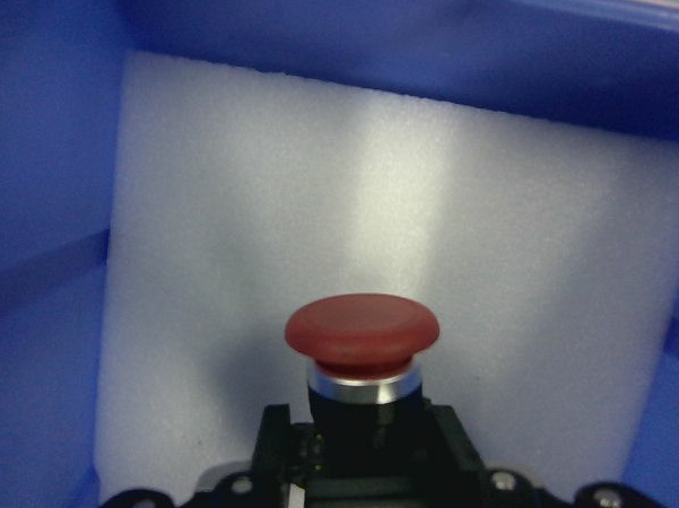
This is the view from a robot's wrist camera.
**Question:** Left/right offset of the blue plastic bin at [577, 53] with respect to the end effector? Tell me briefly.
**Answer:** 5.1 centimeters right, approximately.

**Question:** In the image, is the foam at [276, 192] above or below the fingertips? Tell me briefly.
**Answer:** The foam at [276, 192] appears above the fingertips in the image.

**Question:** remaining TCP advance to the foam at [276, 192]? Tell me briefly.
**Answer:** I'd say 0.7 centimeters.

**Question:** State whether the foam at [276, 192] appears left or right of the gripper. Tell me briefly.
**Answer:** Confirmed: left.

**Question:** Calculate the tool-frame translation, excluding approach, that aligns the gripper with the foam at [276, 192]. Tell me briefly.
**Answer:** The gripper should go 2.5 centimeters left and 7.4 centimeters up.

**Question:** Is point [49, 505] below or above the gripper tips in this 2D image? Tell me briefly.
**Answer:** In the 2D image, point [49, 505] is below the gripper tips.

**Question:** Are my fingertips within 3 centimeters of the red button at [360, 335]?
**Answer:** No.

